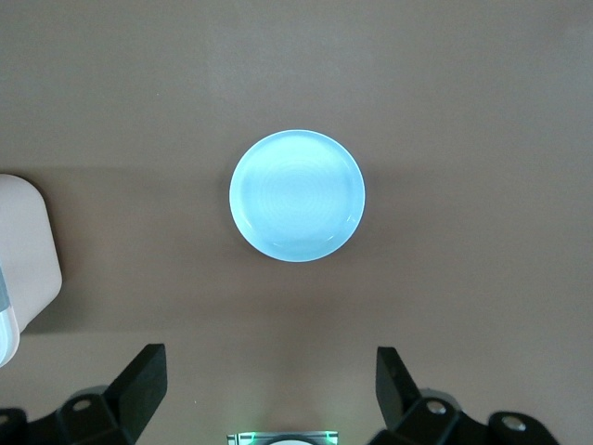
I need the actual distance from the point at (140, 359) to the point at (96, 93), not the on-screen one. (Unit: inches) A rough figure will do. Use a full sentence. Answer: Taking depth into account, the point at (140, 359) and the point at (96, 93) are 17 in apart.
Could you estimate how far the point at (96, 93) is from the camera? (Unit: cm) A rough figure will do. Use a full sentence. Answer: The range from the camera to the point at (96, 93) is 46 cm.
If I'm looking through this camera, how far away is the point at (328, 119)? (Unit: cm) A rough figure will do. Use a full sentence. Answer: The point at (328, 119) has a depth from the camera of 48 cm.
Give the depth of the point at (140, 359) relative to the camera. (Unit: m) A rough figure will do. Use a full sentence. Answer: From where the picture was taken, the point at (140, 359) is about 0.13 m away.
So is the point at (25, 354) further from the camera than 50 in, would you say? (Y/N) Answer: N
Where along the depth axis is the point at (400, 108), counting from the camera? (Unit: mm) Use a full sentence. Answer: In camera coordinates, the point at (400, 108) has a depth of 473 mm.
